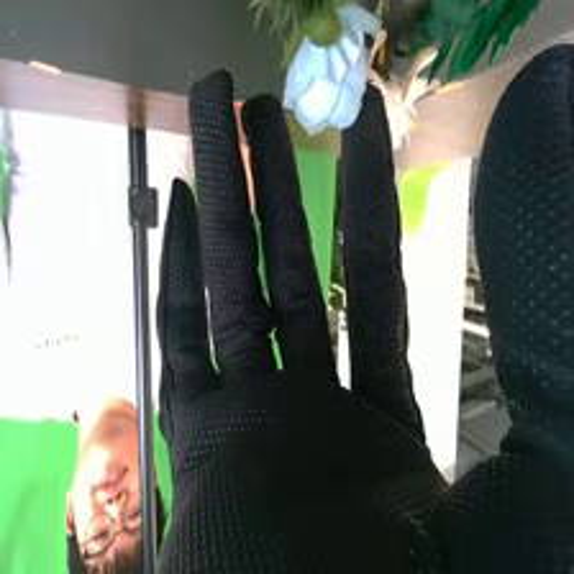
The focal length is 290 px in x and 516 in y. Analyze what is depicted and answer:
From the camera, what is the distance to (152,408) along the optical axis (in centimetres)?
42.6

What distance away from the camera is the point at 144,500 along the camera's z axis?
427 mm

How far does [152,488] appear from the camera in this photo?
43.2 centimetres

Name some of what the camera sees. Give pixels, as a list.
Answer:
- pale blue flower (326,83)
